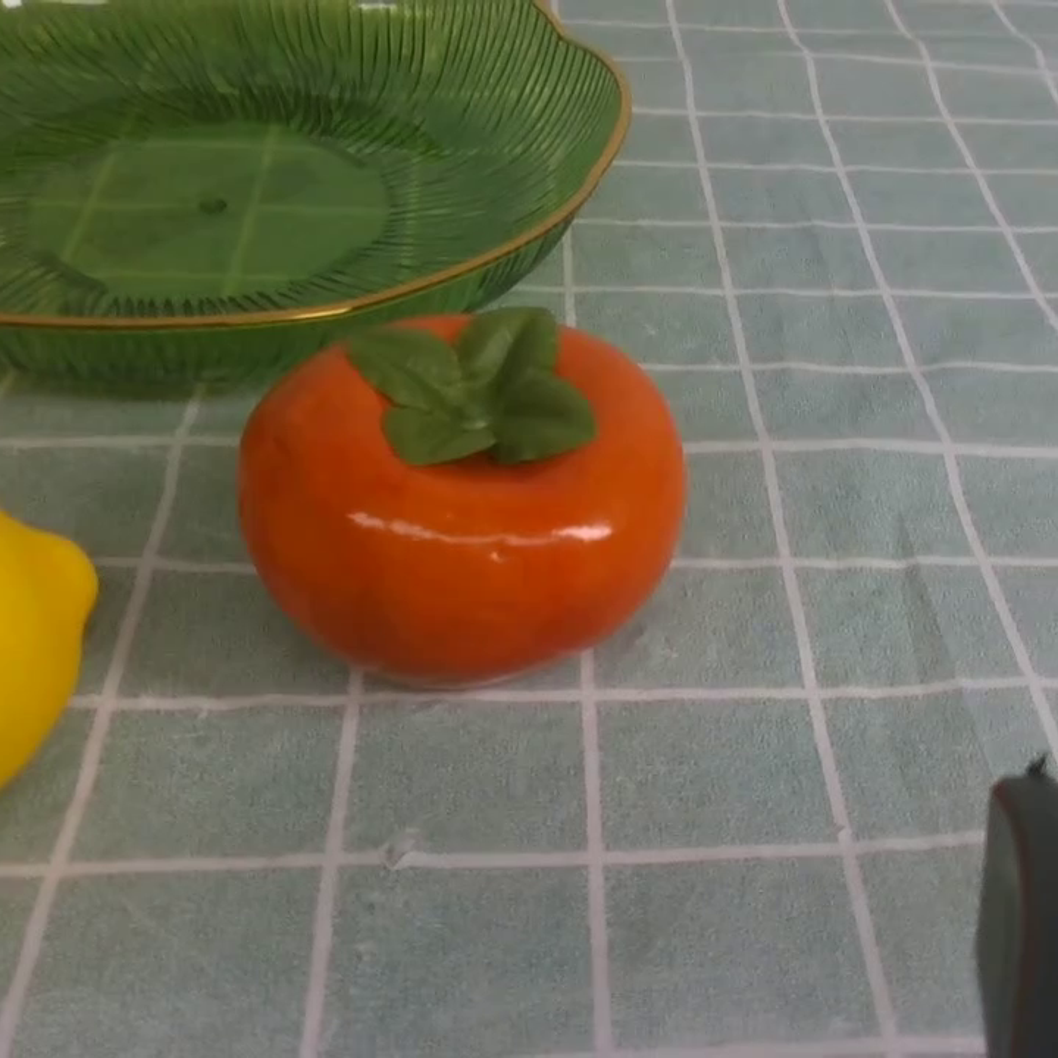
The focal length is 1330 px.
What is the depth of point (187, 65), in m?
0.458
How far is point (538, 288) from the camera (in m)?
0.390
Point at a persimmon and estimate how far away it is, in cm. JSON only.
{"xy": [462, 472], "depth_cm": 24.5}
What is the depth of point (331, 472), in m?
0.240
